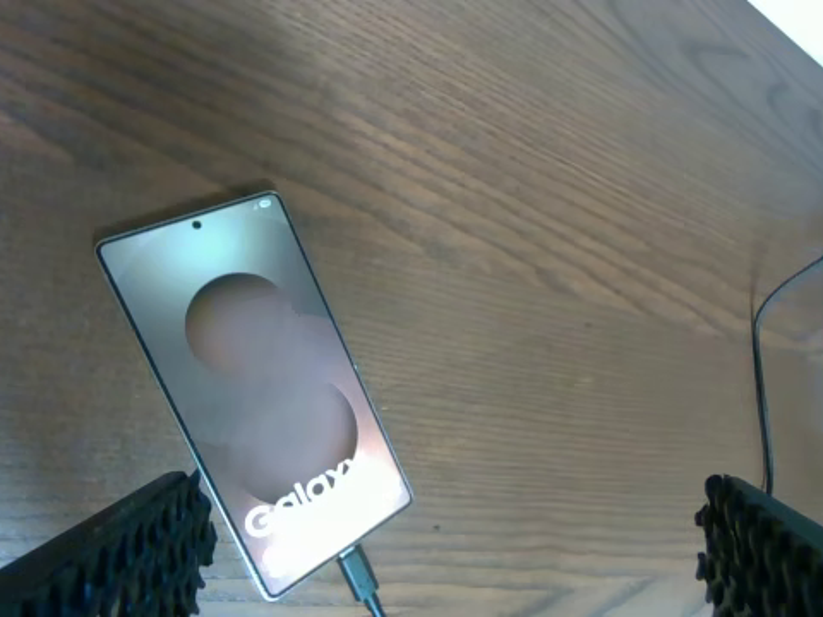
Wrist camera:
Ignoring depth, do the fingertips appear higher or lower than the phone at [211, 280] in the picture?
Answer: The fingertips are lower in the picture.
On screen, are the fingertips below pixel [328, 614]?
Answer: No.
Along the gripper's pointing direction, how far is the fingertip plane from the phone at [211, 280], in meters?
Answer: I'd say 0.145 meters.
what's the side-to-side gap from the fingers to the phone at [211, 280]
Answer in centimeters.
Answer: That's 10.8 centimeters left.
